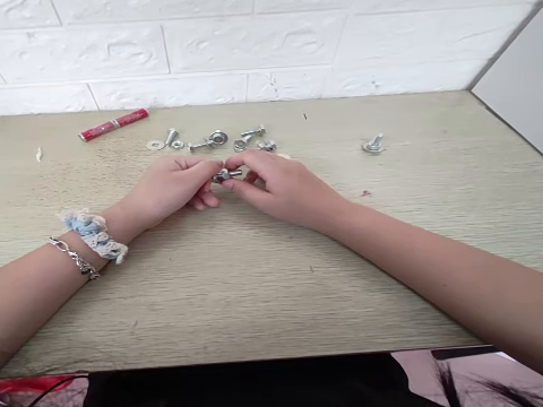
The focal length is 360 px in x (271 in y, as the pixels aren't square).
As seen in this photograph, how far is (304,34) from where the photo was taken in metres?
0.426

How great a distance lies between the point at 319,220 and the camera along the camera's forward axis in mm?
317

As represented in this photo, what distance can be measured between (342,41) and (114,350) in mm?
482

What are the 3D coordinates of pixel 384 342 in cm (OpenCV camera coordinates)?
(8.2, 13.8, 28.4)

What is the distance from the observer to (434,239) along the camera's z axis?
11.81 inches

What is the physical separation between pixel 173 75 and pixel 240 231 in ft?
0.912

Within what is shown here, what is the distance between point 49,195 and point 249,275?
0.778 ft

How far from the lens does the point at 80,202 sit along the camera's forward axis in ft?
1.139

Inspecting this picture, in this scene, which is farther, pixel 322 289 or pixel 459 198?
pixel 459 198

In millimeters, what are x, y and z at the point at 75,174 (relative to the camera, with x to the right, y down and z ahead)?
(-220, -44, 373)

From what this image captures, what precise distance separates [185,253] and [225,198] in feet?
0.278

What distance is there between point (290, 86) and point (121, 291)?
15.58 inches

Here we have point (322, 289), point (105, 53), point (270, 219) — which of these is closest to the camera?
point (322, 289)

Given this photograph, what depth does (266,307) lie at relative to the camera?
0.962 feet

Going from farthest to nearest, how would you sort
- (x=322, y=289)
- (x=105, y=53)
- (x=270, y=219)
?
(x=105, y=53), (x=270, y=219), (x=322, y=289)

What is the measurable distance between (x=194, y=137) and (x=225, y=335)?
0.973ft

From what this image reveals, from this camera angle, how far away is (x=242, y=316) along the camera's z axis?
0.930ft

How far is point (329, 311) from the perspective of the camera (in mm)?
297

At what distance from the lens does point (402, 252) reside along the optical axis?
0.980ft

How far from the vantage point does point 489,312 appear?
0.871 feet

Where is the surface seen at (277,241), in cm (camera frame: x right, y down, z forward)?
(0.4, 4.6, 33.7)

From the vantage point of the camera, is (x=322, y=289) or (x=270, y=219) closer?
(x=322, y=289)

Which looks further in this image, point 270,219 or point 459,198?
point 459,198
